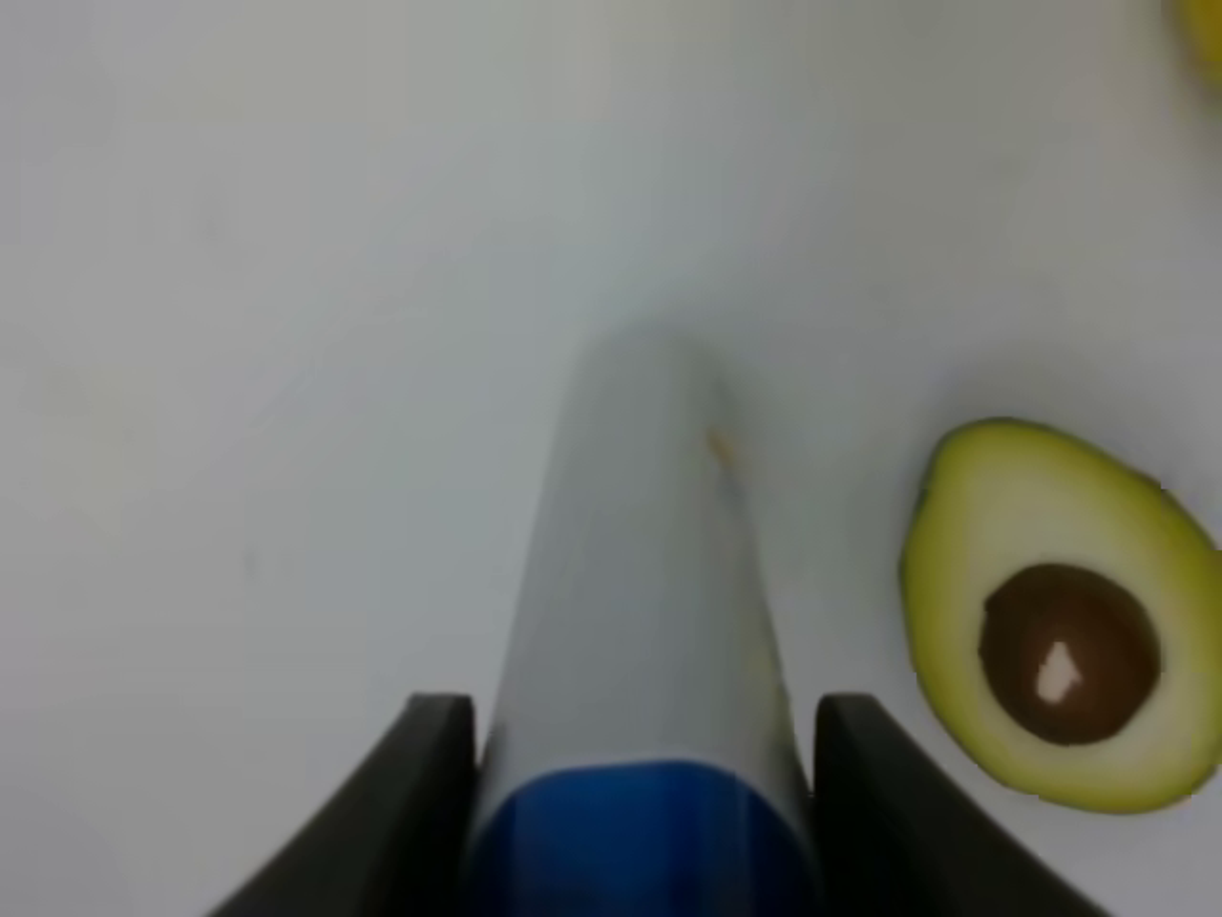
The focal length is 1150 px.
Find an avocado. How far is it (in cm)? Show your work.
Location: (1062, 583)
Endpoints: (1061, 434), (1061, 803)
Size in pixels = 803 - 434 = 369 px
Real size ≈ 7.9 cm
Depth = focal length × real size / size in pixels = 1150 × 7.9 / 369 = 24.6 cm
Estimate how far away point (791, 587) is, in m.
0.286
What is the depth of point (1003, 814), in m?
0.312
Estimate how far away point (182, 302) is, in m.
0.256
